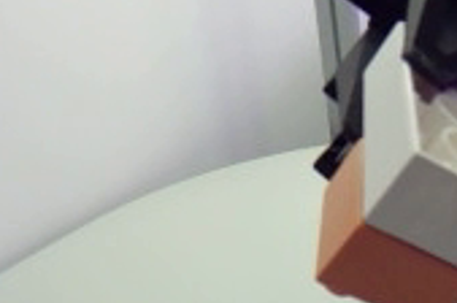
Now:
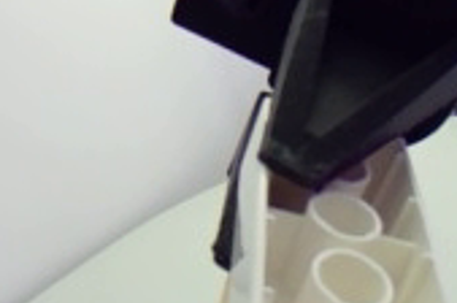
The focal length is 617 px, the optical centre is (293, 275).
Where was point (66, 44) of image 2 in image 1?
[65, 16]
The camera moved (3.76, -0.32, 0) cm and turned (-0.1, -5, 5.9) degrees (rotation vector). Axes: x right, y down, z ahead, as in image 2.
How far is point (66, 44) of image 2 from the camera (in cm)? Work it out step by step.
Same point in image 1: (65, 16)
Lens distortion: too large to triangulate
Depth by eye ≈ 81.2 cm
